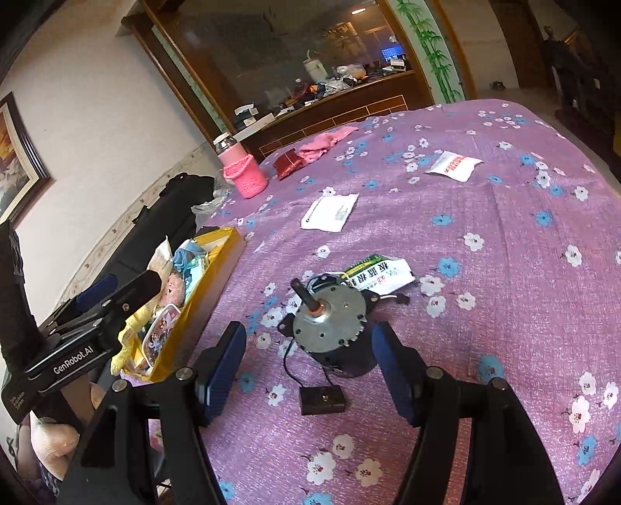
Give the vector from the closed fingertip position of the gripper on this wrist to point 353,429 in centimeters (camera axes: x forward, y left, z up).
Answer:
(0.9, -3.0, -8.3)

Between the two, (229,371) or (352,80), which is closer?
(229,371)

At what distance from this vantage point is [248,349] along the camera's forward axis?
0.777 feet

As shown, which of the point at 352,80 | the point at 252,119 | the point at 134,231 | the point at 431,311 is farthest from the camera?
the point at 252,119

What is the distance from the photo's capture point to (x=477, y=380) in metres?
0.117

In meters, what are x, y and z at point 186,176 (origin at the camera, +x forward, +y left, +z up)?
(1.435, 0.860, 0.599)

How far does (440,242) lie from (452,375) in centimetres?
13.5

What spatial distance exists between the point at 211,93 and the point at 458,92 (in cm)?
152.5

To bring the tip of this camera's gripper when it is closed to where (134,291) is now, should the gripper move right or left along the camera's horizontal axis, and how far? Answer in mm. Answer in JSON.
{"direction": "left", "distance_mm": 113}

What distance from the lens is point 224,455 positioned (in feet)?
0.504

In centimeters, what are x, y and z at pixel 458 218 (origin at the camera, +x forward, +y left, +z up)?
(22.7, -16.6, 4.9)

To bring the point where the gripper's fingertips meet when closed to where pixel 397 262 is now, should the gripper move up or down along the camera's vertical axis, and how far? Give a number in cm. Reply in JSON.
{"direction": "up", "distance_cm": 3.6}

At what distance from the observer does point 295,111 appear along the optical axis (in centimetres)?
114.6

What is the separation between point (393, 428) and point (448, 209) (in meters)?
0.236

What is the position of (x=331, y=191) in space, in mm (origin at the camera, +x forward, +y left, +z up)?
(392, -37, 119)

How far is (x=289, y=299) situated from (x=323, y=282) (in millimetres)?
88

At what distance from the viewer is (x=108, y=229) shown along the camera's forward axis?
1.105 metres

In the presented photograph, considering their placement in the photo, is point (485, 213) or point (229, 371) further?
point (485, 213)

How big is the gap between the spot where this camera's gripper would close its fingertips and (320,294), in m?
0.053

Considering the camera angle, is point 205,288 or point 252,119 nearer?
point 205,288

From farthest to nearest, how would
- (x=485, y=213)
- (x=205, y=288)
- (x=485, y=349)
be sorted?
(x=205, y=288) > (x=485, y=213) > (x=485, y=349)

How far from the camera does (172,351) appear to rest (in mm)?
249

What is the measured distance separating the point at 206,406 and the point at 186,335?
25.6cm

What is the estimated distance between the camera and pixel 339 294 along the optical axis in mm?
172

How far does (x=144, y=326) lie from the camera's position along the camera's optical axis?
12.82 inches

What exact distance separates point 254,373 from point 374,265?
15.7cm

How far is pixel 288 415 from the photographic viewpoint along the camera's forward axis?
0.551ft
